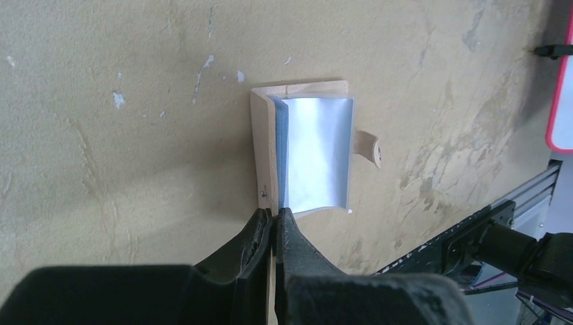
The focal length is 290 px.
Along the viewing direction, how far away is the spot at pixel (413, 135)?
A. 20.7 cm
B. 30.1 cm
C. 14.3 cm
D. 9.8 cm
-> B
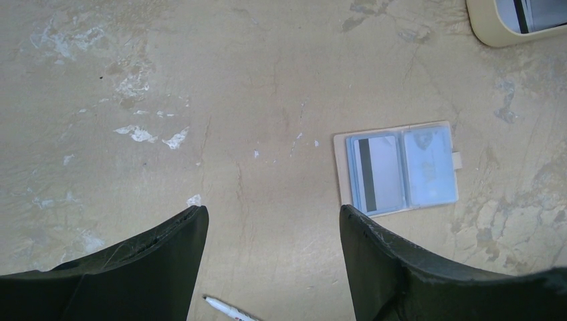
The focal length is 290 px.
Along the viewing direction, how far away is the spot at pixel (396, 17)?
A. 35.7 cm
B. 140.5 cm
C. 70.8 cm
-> A
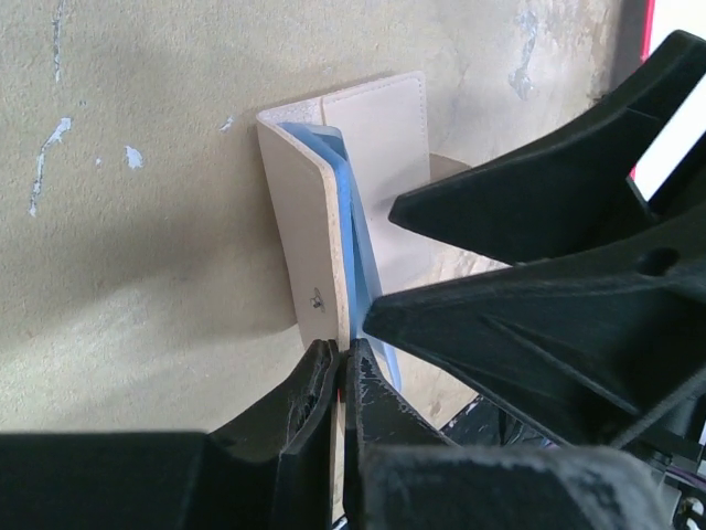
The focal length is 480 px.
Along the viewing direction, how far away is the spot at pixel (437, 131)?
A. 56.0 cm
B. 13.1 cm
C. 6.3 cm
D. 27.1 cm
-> D
